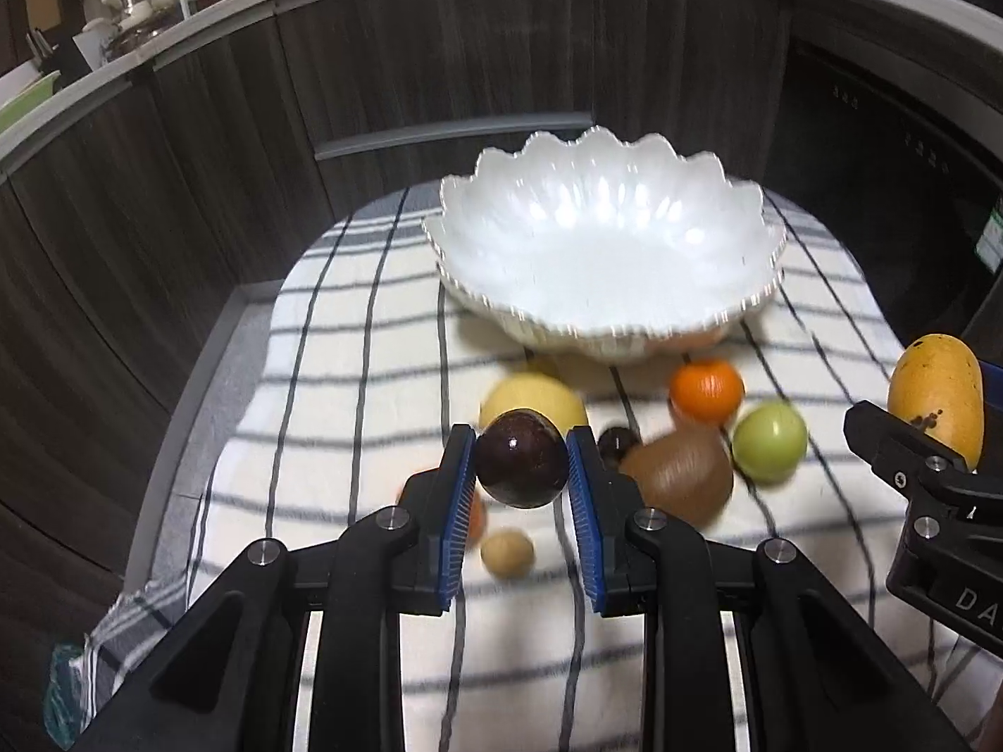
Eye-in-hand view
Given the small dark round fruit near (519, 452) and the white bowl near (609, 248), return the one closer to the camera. the small dark round fruit
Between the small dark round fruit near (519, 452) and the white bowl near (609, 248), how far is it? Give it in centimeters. ~30.5 cm
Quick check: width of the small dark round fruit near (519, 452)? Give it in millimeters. ~26 mm
